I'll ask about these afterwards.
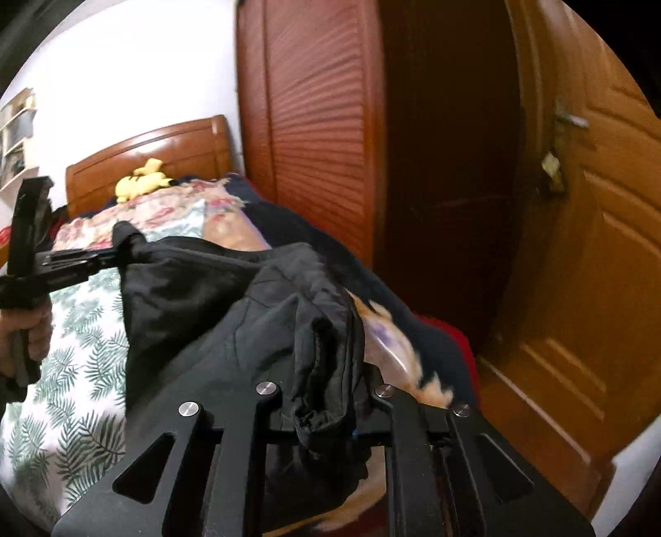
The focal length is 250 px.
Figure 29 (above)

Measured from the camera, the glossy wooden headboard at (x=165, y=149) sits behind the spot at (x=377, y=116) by one hundred thirteen centimetres.
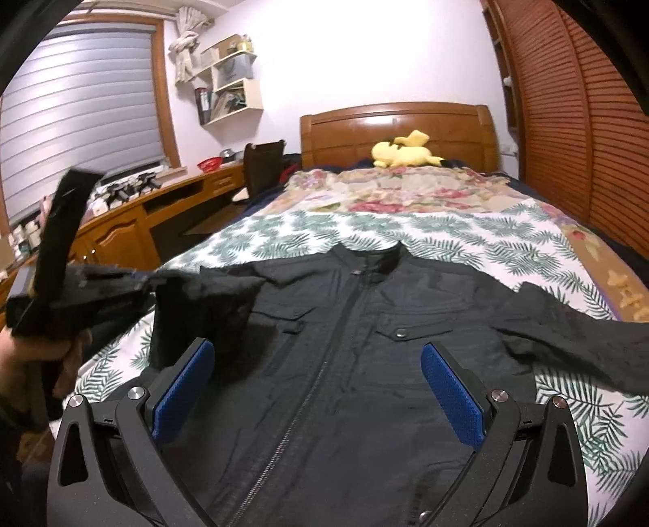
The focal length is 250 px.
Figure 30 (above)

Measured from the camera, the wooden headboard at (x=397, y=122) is one hundred forty-seven centimetres away.
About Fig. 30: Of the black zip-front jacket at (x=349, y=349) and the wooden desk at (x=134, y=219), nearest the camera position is the black zip-front jacket.
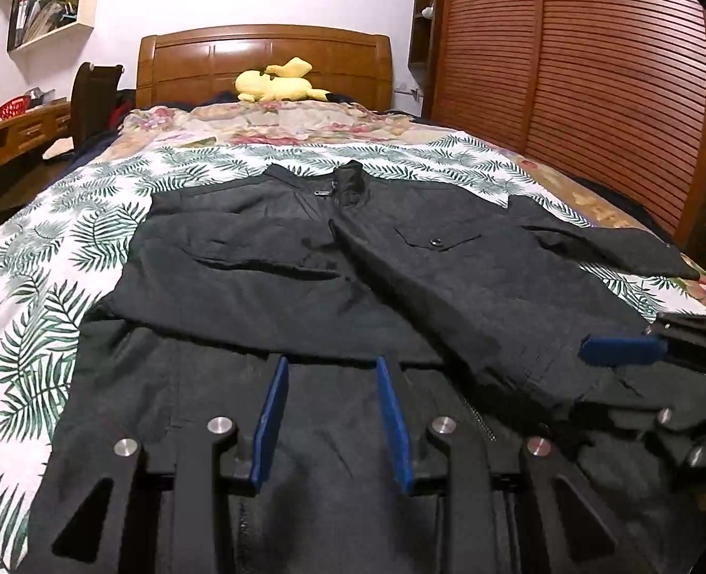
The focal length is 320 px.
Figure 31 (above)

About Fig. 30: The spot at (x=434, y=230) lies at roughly sixty-two centimetres from the camera.
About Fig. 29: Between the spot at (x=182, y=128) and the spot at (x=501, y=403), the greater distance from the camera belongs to the spot at (x=182, y=128).
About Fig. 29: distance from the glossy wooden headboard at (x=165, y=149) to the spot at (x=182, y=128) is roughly twenty-one centimetres
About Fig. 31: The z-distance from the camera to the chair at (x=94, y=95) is seventy-five centimetres.
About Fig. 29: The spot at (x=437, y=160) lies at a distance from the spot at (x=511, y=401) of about ninety-two centimetres.
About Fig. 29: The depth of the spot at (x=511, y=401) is sixty-nine centimetres.
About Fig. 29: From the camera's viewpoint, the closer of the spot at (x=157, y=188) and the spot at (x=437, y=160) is the spot at (x=437, y=160).
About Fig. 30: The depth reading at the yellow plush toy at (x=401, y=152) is one hundred forty centimetres.
